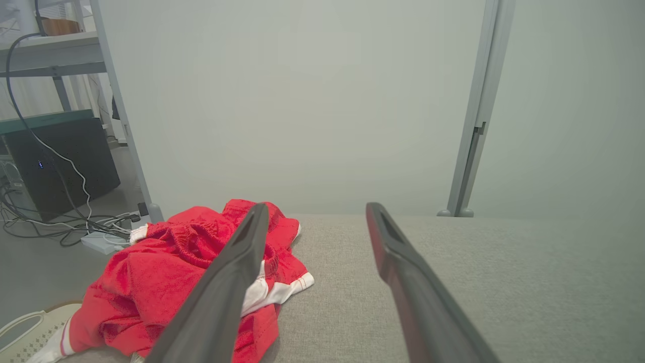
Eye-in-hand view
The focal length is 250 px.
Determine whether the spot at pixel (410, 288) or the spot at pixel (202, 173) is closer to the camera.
the spot at pixel (410, 288)
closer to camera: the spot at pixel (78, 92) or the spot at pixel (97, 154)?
the spot at pixel (97, 154)
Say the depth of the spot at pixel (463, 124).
64.8 cm
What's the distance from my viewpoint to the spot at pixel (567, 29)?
54.9 cm
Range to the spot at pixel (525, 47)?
57.6 cm
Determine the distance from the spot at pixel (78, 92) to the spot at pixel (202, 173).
306.5 cm
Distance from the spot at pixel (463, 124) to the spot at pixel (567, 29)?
31.4 cm
